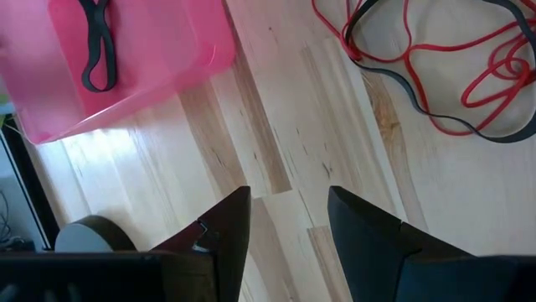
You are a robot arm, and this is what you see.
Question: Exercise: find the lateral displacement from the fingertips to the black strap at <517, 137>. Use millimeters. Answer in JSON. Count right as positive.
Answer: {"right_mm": 153}

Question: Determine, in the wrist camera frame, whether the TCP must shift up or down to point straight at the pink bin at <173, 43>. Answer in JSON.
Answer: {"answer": "up"}

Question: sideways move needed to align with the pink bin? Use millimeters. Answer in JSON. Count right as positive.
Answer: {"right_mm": -108}

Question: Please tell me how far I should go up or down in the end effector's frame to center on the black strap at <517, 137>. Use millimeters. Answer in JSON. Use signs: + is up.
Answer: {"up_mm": 5}

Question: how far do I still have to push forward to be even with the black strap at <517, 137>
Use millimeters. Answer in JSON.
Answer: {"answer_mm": 74}

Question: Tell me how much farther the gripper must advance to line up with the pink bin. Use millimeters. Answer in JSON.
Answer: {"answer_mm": 196}

